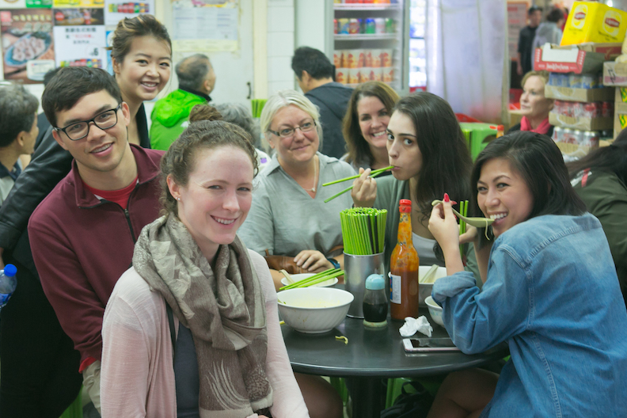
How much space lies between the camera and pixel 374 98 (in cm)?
339

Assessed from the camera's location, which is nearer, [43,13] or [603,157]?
[603,157]

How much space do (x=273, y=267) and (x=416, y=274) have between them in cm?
66

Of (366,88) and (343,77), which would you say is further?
(343,77)

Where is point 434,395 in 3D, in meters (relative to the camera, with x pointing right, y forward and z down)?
(0.47, 2.65, 0.73)

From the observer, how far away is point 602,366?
1.74 metres

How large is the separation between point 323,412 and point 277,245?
823 millimetres

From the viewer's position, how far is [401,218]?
2.10 m

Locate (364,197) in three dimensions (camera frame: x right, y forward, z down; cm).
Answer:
(20, 263, -4)

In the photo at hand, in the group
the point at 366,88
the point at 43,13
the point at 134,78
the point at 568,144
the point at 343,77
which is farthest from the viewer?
the point at 343,77

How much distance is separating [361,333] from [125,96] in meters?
1.34

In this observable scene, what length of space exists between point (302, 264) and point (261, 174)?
507mm

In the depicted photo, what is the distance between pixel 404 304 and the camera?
2123 mm

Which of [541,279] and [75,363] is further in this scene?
[75,363]

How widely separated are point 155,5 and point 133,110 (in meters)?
3.43

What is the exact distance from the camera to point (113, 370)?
58.3 inches

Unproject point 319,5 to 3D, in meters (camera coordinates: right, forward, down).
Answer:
(0.05, 6.30, -1.88)

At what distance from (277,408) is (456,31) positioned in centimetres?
520

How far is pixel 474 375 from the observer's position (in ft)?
7.19

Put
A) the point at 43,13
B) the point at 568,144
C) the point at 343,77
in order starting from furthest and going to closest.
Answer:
1. the point at 343,77
2. the point at 43,13
3. the point at 568,144

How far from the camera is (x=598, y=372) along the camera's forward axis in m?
1.74

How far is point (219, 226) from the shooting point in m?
1.61

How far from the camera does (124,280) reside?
1529 mm
